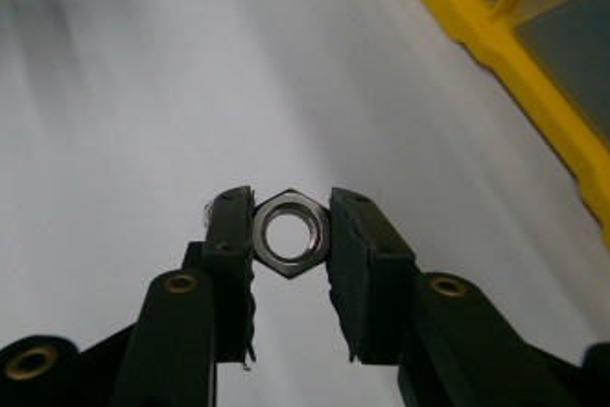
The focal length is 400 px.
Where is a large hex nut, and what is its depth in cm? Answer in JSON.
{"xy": [290, 203], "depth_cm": 10.5}
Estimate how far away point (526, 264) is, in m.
0.209
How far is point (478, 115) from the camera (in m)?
0.239
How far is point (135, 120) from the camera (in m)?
0.272
